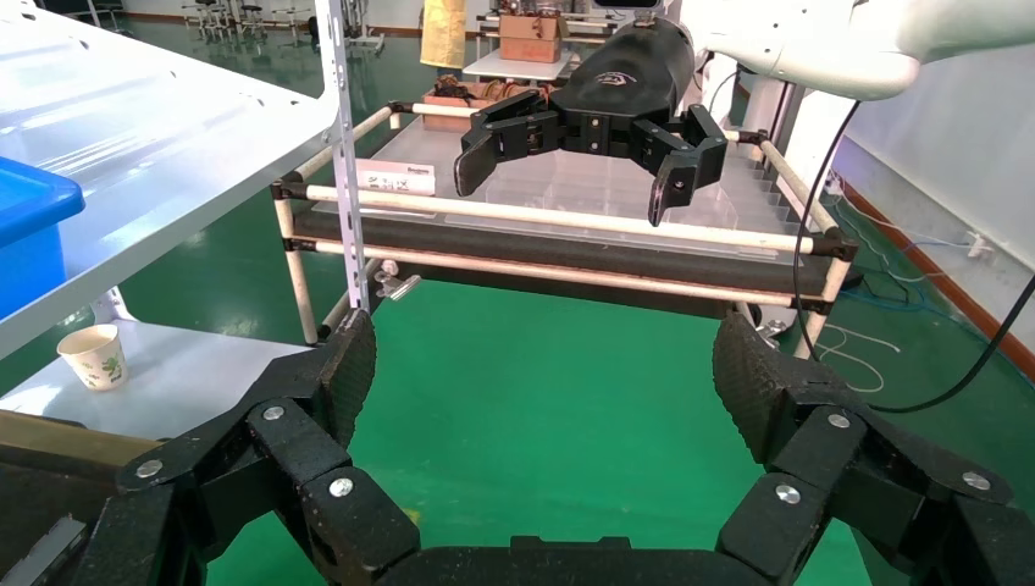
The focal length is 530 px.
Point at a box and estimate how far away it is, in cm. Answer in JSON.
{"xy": [530, 33], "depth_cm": 337.0}
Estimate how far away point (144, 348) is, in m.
0.856
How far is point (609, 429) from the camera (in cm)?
61.6
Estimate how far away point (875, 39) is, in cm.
49.2
